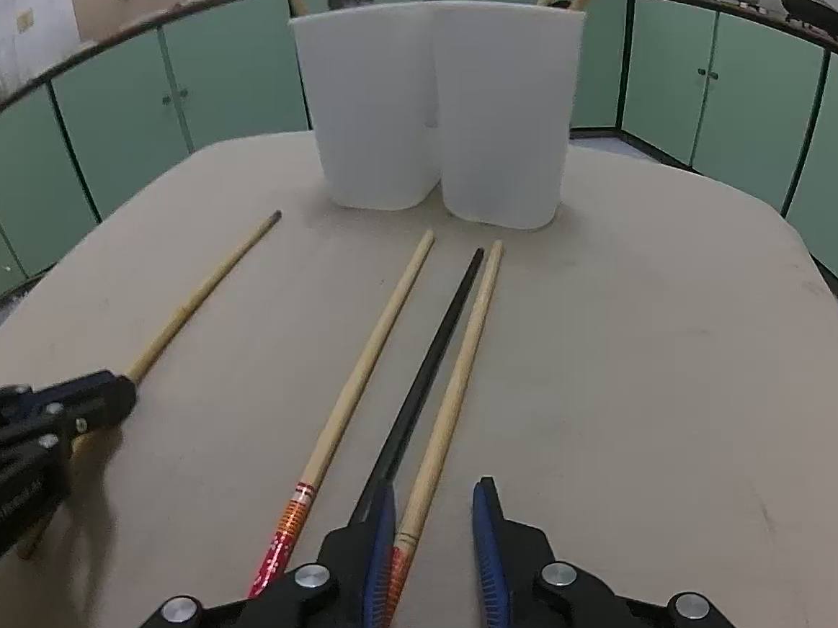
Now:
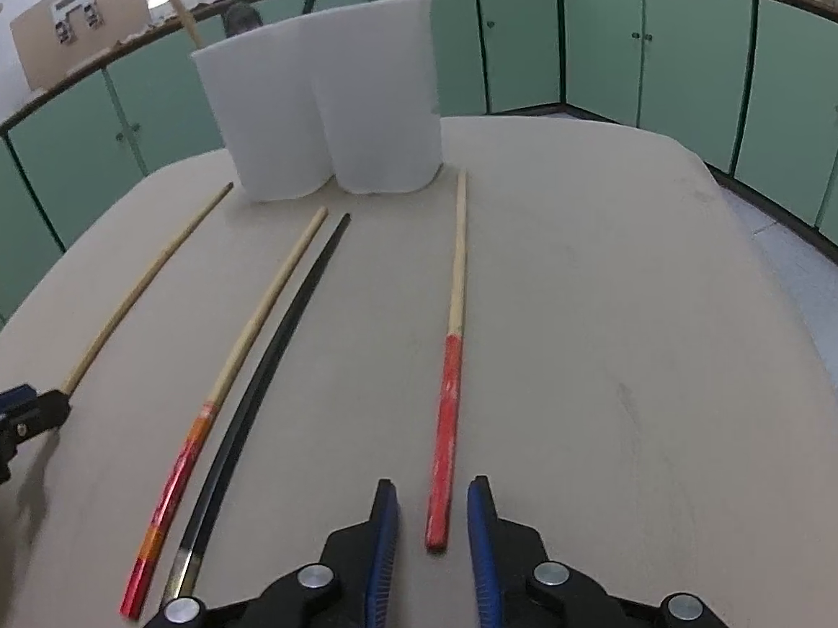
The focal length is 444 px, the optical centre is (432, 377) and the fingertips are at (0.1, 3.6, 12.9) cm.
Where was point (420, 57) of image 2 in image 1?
[568, 79]
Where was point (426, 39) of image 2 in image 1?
[576, 57]
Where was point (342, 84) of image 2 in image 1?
[474, 91]
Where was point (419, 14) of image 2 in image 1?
[576, 28]
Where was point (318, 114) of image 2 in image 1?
[434, 119]
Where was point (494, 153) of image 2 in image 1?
[608, 196]
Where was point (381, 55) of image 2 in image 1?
[528, 67]
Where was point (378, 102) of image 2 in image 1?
[514, 122]
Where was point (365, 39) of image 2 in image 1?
[513, 44]
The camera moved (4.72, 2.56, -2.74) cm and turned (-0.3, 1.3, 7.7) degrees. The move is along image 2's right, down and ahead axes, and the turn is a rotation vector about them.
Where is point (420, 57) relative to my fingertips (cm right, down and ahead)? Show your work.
In image 1: (568, 79)
Lens distortion: too large to triangulate
Estimated depth ≈ 19.3 cm
Right of the camera ≈ -0.7 cm
Down from the camera ≈ -17.3 cm
Offset = (right, down, depth) - fingertips = (-0.7, -17.3, 19.3) - (0.1, 3.6, 12.9) = (-0.8, -20.9, 6.4) cm
Is that point where the fingertips would close? no
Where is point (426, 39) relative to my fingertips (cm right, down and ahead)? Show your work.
In image 1: (576, 57)
Lens distortion: too large to triangulate
Estimated depth ≈ 19.1 cm
Right of the camera ≈ -0.3 cm
Down from the camera ≈ -18.5 cm
Offset = (right, down, depth) - fingertips = (-0.3, -18.5, 19.1) - (0.1, 3.6, 12.9) = (-0.4, -22.1, 6.2) cm
Is that point where the fingertips would close? no
